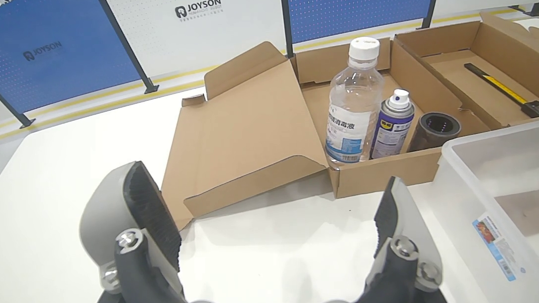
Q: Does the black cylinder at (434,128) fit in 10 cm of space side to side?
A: Yes.
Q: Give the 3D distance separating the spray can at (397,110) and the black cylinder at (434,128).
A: 7.1 cm.
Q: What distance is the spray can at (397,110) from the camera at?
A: 29.5 cm.
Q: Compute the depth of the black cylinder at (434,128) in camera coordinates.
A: 31.7 cm.
